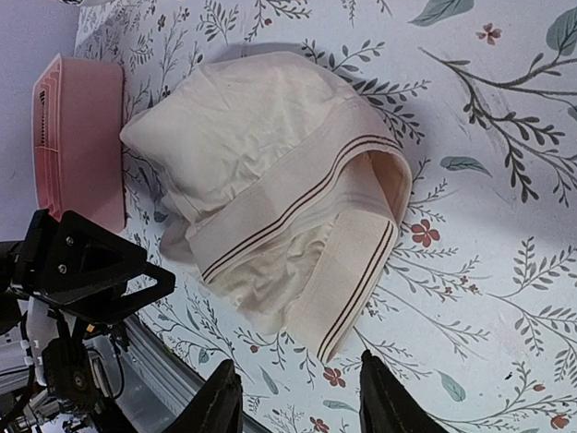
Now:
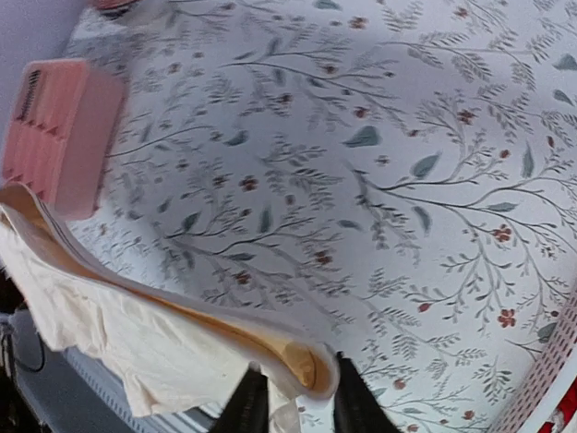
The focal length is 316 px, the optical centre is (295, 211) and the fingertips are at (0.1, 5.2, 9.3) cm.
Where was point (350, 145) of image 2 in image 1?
[426, 23]
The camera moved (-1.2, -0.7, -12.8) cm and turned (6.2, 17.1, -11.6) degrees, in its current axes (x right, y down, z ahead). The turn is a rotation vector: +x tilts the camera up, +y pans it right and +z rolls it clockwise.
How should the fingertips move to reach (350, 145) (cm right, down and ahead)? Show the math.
Match in image 1: (426, 23)
Lens distortion: too large to triangulate
Depth by eye ≈ 27.9 cm
Right of the camera = (x − centre x) × depth / focal length = (350 − 295) × 27.9 / 316 = 4.9 cm
Down from the camera = (y − centre y) × depth / focal length = (145 − 211) × 27.9 / 316 = -5.8 cm
Offset = (right, down, depth) − fingertips = (4.9, -5.8, 27.9) − (0.1, 5.2, 9.3) = (4.8, -11.0, 18.6) cm
Is that point where the fingertips would close? no
